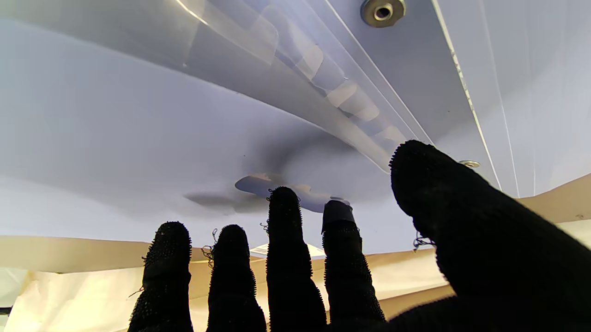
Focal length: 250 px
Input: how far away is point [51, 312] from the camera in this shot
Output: The distance from the camera to point [51, 312] comes out to 0.529 m.
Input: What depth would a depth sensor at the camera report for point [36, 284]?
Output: Point [36, 284] has a depth from the camera of 0.546 m.
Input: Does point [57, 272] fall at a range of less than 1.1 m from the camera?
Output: Yes
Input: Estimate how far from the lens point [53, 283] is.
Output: The estimated depth of point [53, 283] from the camera is 0.544 m.
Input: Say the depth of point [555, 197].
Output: The z-distance from the camera to point [555, 197] is 0.301 m.
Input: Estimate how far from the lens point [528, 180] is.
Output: Seen from the camera, point [528, 180] lies at a depth of 0.195 m.
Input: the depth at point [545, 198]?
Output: The z-distance from the camera to point [545, 198] is 0.302 m.
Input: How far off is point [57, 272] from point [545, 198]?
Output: The distance of point [545, 198] from point [57, 272] is about 0.862 m.
